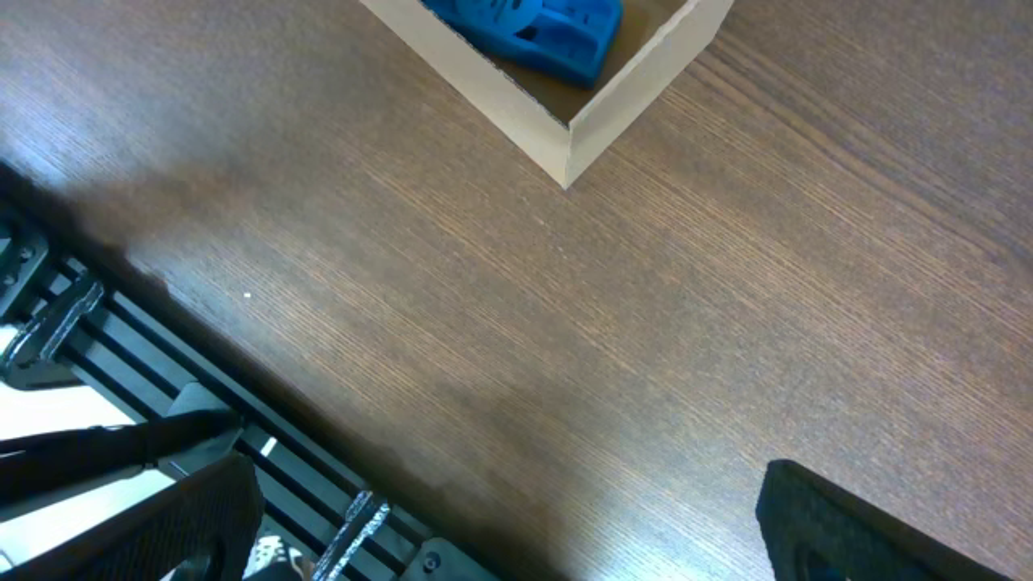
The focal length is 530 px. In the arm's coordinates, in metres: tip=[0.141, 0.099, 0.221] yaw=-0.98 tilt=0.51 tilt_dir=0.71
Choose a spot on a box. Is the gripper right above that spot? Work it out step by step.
Box: pixel (560, 136)
Where the gripper would land: (538, 372)
Offset right in the image ≈ 0.011 m
Offset up in the image ≈ 0.121 m
Image right, in the arm's axes = (cos(yaw), sin(yaw)) = (cos(-0.98), sin(-0.98)) = (0.557, -0.830)
Image up, in the arm's axes = (-sin(yaw), cos(yaw)) = (0.830, 0.557)
Move = offset right × image right + offset up × image up = 0.011 × (0.557, -0.830) + 0.121 × (0.830, 0.557) = (0.107, 0.058) m
Target = tip + move = (0.141, 0.099) + (0.107, 0.058) = (0.248, 0.157) m
Distance to move = √(0.107² + 0.058²) = 0.122 m
Lined up (within 0.02 m)? 0.122 ≥ 0.02, so no
